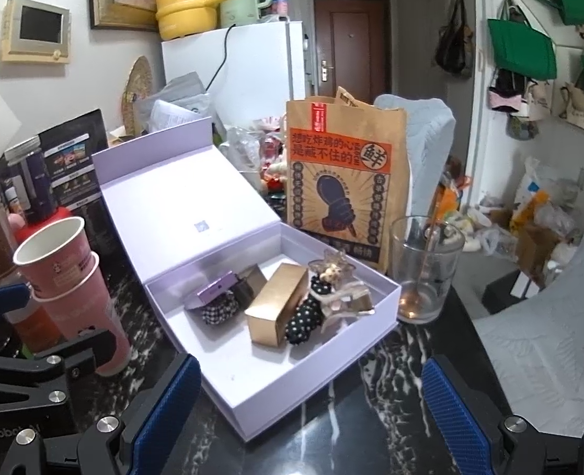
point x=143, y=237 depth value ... 41.5 centimetres
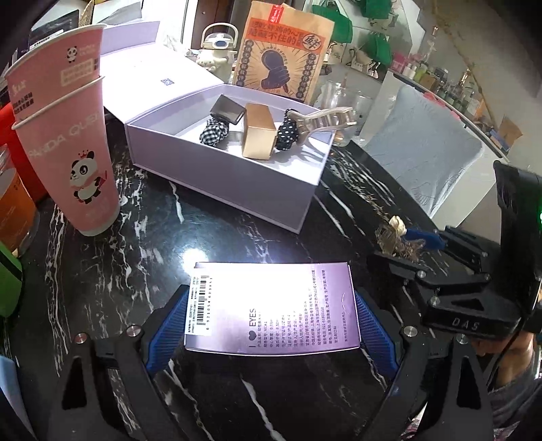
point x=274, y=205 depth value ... 18.4 centimetres
